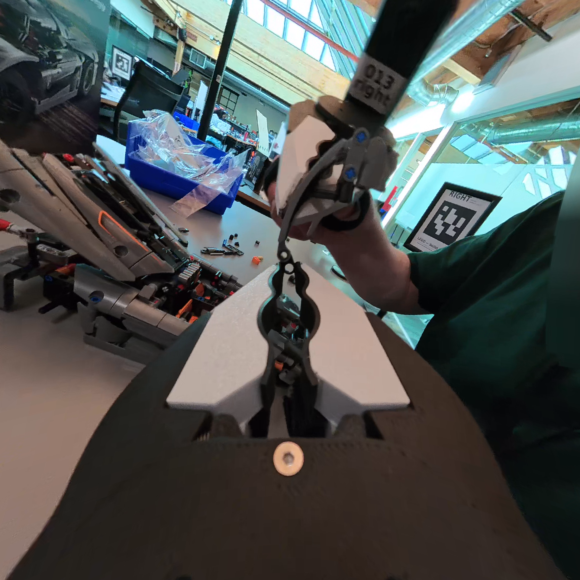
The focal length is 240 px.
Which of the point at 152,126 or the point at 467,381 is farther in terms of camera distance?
the point at 152,126

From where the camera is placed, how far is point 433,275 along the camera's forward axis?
360mm

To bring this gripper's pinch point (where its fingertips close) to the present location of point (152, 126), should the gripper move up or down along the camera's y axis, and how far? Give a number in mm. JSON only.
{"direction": "up", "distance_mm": 298}

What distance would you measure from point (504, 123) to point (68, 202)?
466.0cm

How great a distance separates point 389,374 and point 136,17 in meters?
7.652

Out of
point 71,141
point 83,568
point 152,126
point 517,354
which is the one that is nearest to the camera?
point 83,568

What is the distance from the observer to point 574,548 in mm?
178

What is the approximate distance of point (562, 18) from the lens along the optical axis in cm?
238.8

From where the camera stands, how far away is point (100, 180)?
0.617ft

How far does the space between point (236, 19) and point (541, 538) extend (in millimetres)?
1828

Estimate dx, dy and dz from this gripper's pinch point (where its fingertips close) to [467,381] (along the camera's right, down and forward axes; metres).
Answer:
(0.206, 0.122, 0.132)

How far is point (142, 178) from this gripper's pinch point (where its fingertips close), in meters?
0.469

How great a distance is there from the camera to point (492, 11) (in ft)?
6.359

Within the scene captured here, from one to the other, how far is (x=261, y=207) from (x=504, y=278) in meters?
1.576

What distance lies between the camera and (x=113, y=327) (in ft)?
0.576

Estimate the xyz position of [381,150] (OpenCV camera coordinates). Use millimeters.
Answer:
(42, -64, 111)

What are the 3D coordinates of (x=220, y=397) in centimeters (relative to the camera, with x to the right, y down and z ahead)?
(-1.9, 2.8, 6.4)

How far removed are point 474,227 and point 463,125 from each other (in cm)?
375.6

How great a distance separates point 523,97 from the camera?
2.428 meters

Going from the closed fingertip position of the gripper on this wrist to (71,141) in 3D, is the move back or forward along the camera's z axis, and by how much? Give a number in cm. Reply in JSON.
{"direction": "forward", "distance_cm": 26.4}

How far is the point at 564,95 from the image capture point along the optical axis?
2.055 metres

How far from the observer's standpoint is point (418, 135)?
14.643 feet

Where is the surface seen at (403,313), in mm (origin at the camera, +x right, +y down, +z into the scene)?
(192, 40, 413)

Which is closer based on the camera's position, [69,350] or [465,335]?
[69,350]

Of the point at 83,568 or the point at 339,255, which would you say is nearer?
the point at 83,568

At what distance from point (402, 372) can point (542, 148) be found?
15.305 ft

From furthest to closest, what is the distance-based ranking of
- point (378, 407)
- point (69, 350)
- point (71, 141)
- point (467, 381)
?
point (71, 141) > point (467, 381) > point (69, 350) > point (378, 407)
